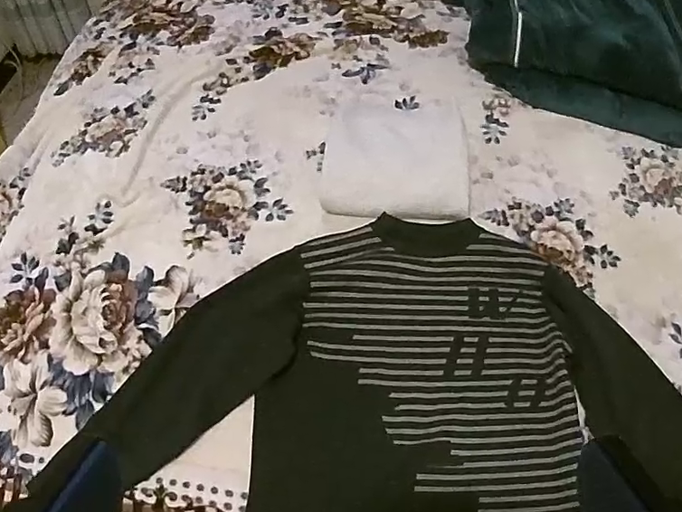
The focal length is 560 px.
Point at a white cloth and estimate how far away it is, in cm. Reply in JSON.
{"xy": [394, 157], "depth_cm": 92.8}
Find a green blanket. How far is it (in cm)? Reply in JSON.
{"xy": [660, 26], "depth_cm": 94.3}
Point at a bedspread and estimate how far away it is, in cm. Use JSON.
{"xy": [163, 165], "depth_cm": 98.0}
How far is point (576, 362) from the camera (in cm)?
76.4
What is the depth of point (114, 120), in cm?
105.4
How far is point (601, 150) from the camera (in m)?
1.000
